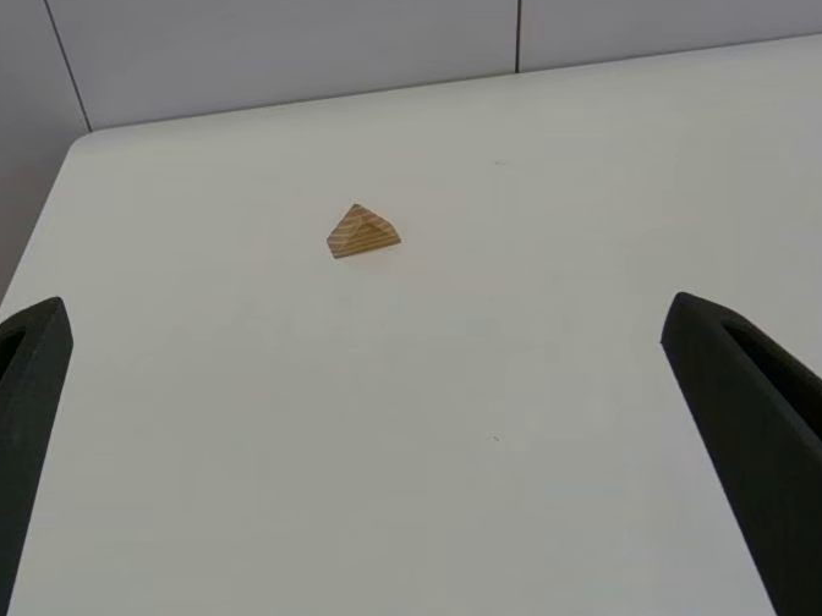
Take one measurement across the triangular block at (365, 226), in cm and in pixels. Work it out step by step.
Physical size ≈ 4.2 cm
Opposite edges: (329, 235), (387, 221)
Size in pixels = √((387 - 329)² + (235 - 221)²) = 60 px
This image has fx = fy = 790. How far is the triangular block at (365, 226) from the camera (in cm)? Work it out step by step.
Distance = focal length × physical size / size in pixels = 790 × 4.2 / 60 = 55.3 cm
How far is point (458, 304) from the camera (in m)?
0.490
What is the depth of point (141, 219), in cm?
60.0
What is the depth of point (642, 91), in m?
0.664
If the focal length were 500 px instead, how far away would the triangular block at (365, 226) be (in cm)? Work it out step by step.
Distance = focal length × physical size / size in pixels = 500 × 4.2 / 60 = 35.0 cm
